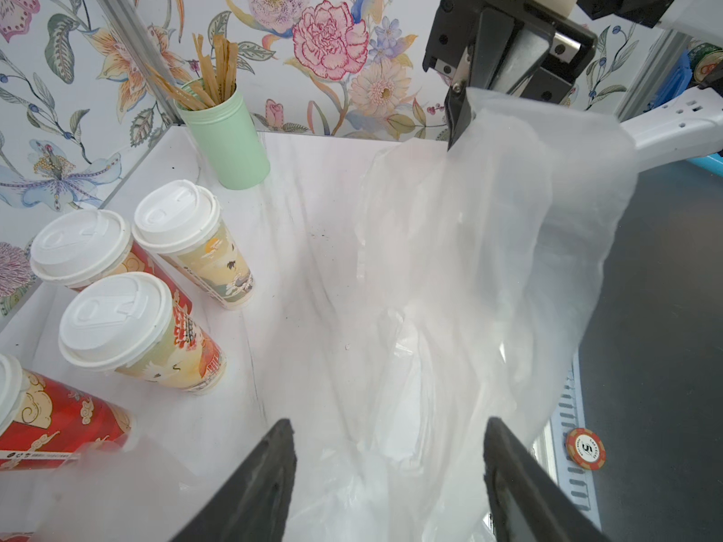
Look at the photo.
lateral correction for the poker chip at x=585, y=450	23.1 centimeters to the right.
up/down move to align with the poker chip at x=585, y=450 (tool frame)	25.7 centimeters down.
